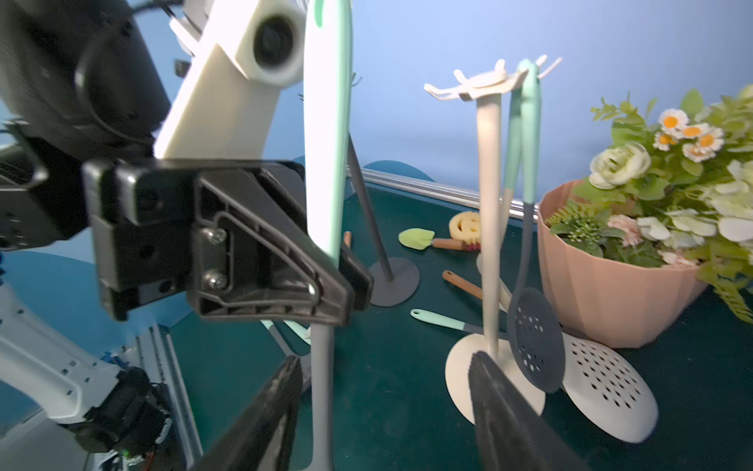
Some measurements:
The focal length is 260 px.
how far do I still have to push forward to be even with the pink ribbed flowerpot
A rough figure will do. 20 cm
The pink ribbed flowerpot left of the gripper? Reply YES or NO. NO
